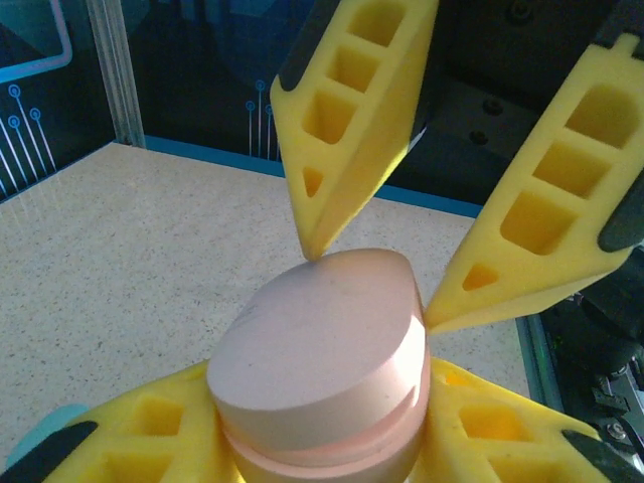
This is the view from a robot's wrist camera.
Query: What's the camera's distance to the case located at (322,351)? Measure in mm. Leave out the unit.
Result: 63
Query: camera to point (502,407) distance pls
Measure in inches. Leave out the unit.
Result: 2.6
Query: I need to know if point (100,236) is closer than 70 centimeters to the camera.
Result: Yes.
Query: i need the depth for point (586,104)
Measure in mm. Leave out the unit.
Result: 74
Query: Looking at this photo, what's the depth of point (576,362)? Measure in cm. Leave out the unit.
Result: 40.2
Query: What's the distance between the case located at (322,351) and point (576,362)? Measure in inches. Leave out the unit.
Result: 17.4
